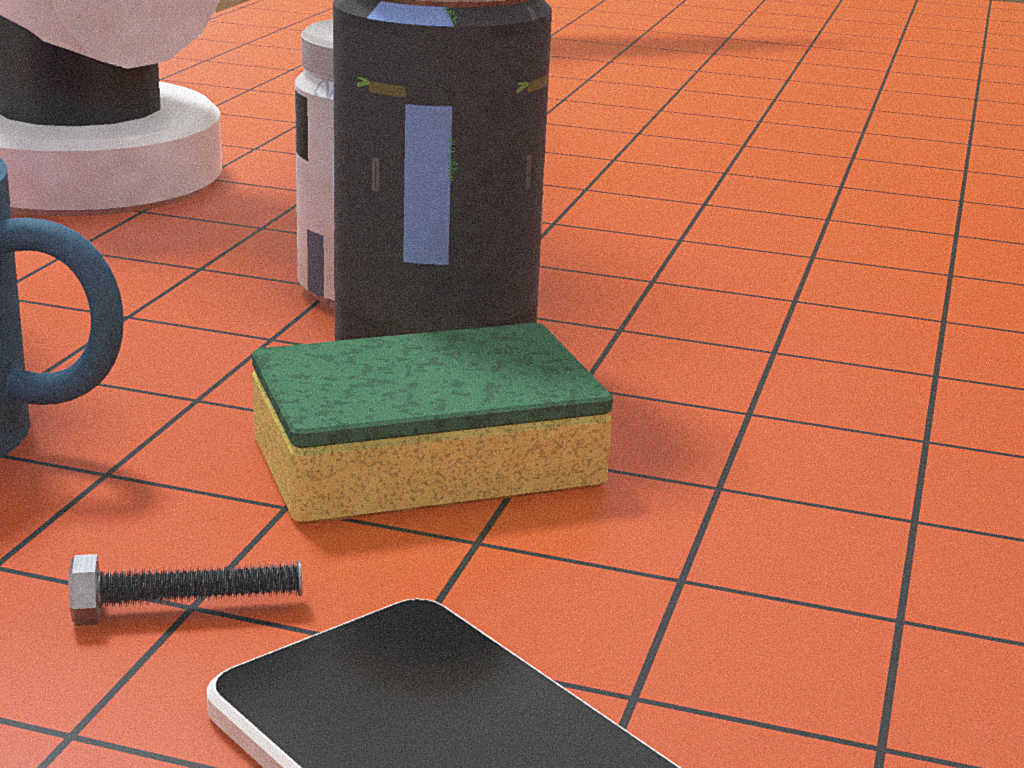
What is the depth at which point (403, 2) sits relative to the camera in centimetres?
50.1

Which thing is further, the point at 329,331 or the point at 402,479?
the point at 329,331

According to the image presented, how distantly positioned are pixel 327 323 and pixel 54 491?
15.9cm

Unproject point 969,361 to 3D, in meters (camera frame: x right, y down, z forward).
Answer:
(0.172, -0.008, 0.596)

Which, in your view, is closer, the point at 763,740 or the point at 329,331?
the point at 763,740

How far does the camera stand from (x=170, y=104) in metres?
0.766

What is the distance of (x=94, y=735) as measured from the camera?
365 millimetres

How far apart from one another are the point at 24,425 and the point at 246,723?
185mm

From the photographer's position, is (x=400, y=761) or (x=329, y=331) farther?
(x=329, y=331)

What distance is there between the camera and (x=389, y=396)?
1.542ft

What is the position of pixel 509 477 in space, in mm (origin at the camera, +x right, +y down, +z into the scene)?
(-1, 28, 475)

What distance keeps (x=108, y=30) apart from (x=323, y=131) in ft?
0.525

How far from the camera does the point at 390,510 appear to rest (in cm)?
46.6

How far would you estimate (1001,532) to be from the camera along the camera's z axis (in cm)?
47.3

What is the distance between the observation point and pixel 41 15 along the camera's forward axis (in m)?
0.679

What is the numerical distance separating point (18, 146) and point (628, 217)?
0.277 meters

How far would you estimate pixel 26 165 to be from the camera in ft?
2.297
